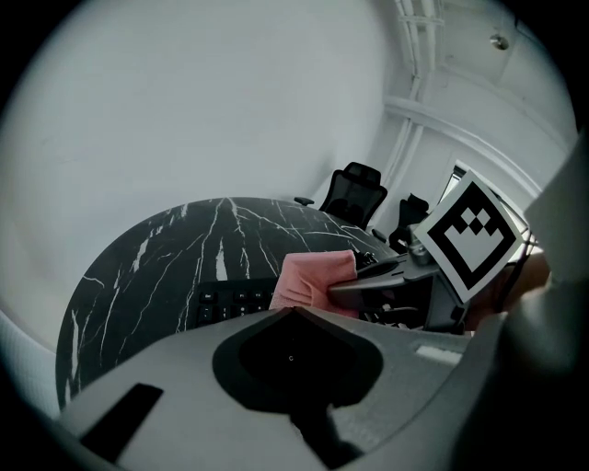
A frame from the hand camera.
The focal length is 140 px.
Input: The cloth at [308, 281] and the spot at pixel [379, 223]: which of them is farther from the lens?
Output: spot at pixel [379, 223]
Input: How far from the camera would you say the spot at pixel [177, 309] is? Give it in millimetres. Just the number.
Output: 125
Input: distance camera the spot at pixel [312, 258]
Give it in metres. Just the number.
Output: 0.178
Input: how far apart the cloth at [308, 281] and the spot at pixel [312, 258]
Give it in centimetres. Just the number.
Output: 3.2
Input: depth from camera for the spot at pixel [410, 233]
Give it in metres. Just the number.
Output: 0.116
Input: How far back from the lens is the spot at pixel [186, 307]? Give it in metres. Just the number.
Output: 0.132
